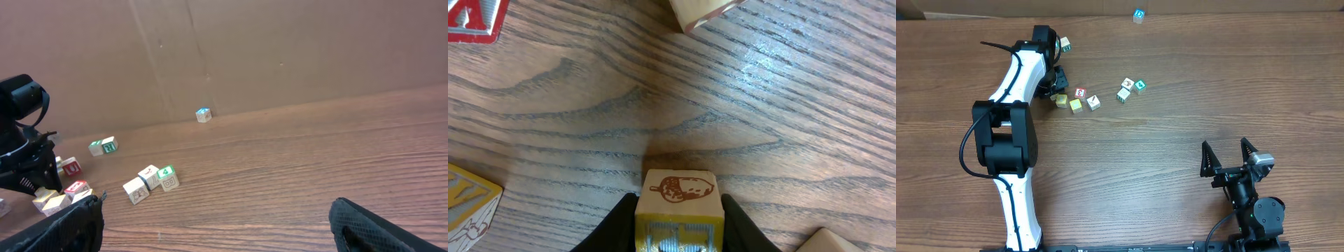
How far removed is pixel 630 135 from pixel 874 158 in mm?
108

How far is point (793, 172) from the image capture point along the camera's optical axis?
0.103 m

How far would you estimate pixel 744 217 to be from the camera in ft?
0.233

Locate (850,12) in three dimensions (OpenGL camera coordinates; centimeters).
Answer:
(6.6, 4.2, -8.3)

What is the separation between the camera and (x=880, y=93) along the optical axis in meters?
0.091

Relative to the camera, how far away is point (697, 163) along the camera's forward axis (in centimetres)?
10.3

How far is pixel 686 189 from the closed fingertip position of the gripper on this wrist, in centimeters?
1.4

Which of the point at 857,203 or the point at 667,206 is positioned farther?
the point at 857,203

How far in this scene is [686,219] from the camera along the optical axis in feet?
0.237

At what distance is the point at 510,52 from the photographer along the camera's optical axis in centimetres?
9.1

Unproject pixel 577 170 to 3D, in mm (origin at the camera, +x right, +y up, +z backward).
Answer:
(-45, -20, -106)

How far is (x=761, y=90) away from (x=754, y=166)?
3.5cm

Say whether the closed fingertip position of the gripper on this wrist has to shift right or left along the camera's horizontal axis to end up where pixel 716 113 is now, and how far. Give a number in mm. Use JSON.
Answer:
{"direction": "right", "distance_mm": 19}

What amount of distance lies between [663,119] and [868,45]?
0.277ft

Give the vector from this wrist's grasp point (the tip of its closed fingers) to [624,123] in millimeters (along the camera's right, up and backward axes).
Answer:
(-20, 35, -3)

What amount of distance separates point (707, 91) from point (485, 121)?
0.098 m

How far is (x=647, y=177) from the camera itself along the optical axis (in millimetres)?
96

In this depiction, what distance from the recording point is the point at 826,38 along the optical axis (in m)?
0.086

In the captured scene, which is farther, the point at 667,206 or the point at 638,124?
the point at 638,124

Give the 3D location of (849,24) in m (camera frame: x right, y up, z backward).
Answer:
(0.066, 0.038, -0.084)

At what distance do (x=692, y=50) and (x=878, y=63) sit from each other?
7.3 cm

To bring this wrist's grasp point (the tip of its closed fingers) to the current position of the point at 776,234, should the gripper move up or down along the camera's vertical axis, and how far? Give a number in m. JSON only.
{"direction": "down", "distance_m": 0.021}

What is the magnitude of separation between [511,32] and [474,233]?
92mm

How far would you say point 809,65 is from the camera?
8.9 centimetres

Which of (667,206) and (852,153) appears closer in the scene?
(667,206)
